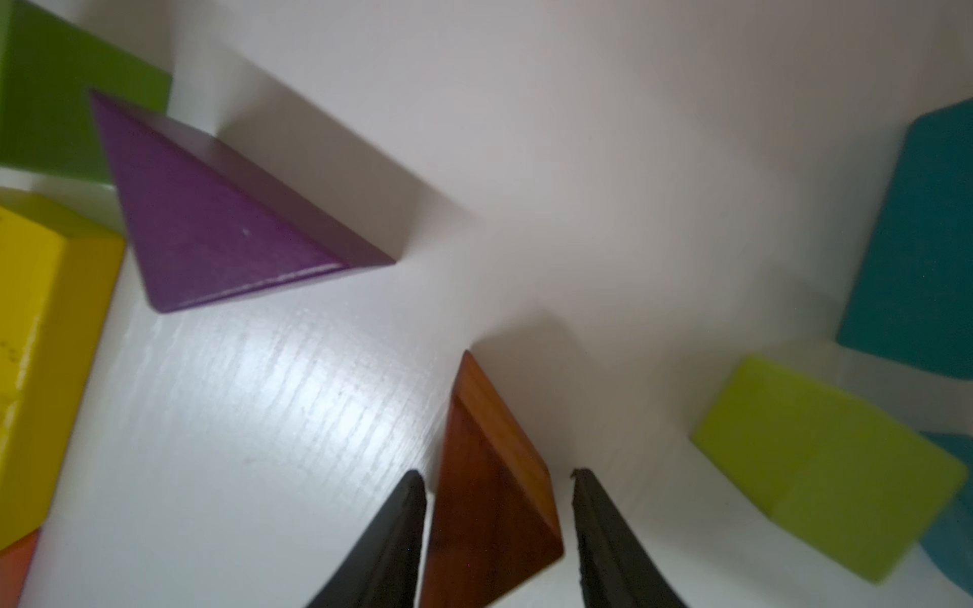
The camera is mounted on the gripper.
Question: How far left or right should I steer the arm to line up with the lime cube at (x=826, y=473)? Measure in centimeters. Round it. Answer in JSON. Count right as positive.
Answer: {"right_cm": 7}

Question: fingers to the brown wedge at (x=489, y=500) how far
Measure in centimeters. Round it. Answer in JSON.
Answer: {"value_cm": 2}

